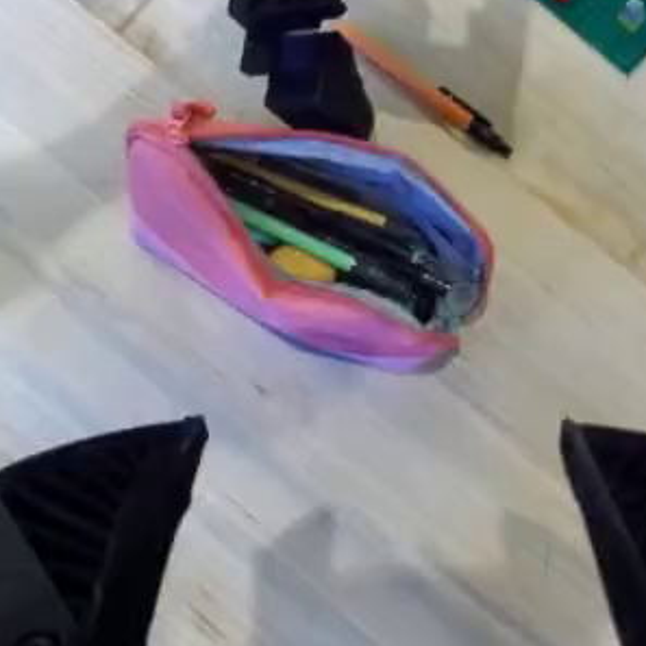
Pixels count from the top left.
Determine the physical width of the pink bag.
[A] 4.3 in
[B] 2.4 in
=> A
